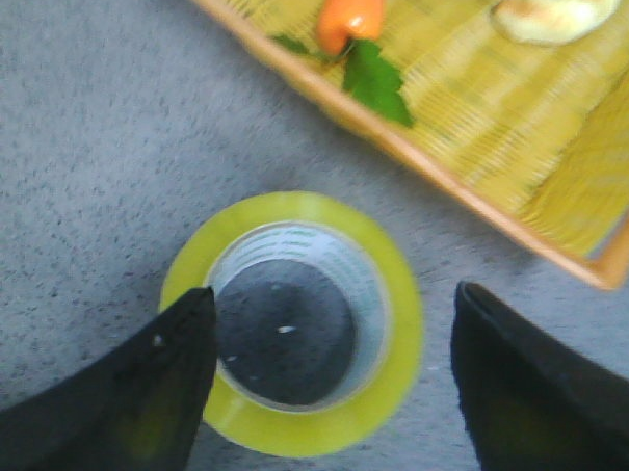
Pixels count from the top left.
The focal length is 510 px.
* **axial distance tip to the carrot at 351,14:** 0.229 metres
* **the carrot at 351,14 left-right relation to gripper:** Right
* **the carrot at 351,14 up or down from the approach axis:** Up
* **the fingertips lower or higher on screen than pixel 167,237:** Lower
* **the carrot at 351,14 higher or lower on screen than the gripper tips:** Higher
